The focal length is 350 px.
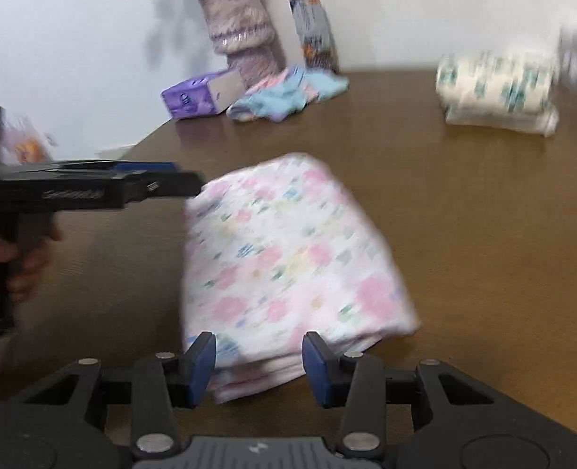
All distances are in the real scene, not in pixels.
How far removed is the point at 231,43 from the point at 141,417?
73.0 cm

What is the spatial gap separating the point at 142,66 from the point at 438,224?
3.312ft

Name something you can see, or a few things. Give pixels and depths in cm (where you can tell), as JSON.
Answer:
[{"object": "table", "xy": [497, 243], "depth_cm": 23.0}, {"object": "pink floral garment", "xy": [289, 257]}]

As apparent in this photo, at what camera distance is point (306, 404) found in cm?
17.7

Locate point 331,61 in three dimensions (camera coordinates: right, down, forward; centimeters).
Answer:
(9.4, -35.4, 66.1)

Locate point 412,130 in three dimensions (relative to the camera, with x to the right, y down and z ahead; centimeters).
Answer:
(15.0, -12.5, 39.5)

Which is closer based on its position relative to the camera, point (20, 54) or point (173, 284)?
point (173, 284)

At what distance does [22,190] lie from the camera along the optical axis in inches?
6.53

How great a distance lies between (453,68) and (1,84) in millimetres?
2073

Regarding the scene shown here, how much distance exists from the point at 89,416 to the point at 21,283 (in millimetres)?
200

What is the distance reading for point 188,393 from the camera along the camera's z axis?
0.271ft

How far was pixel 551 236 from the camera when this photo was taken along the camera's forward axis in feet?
0.714

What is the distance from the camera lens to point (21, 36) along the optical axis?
1.010 metres

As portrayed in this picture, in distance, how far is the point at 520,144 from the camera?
32.5 centimetres

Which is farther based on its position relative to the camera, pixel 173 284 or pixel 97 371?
pixel 173 284

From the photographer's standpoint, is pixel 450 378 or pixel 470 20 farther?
pixel 470 20

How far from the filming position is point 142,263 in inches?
12.54

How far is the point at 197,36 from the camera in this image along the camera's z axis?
2.607 feet
